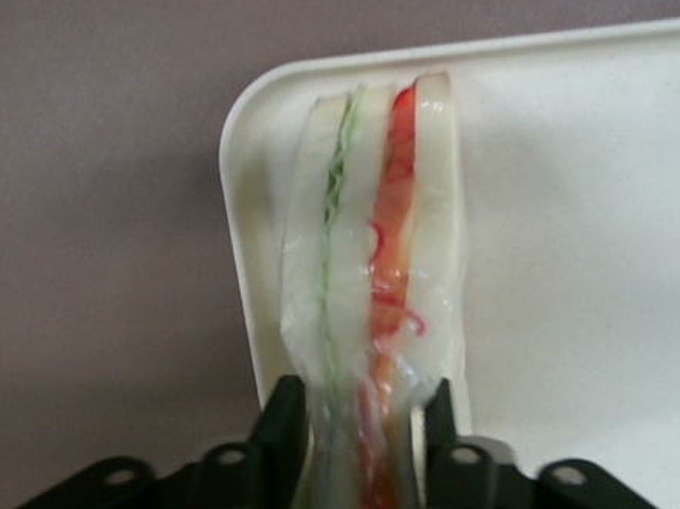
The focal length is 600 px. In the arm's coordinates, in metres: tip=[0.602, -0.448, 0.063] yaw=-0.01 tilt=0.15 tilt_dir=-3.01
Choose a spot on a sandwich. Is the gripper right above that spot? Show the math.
Sandwich: at (373, 269)
Going straight down, the gripper lands at: (366, 407)
Error right in the image ~ 0.005 m
Error up in the image ~ 0.041 m
Image right, in the arm's axes = (cos(yaw), sin(yaw)) = (cos(-0.01), sin(-0.01)) = (1.000, -0.010)
Image up, in the arm's axes = (-sin(yaw), cos(yaw)) = (0.010, 1.000)
Move = error right * image right + error up * image up = 0.005 * (1.000, -0.010) + 0.041 * (0.010, 1.000) = (0.005, 0.041) m
New position = tip + move = (0.602, -0.448) + (0.005, 0.041) = (0.607, -0.407) m
Length of the move = sqrt(0.005**2 + 0.041**2) = 0.041 m
Lined up (within 0.02 m)? 0.041 >= 0.02, so no
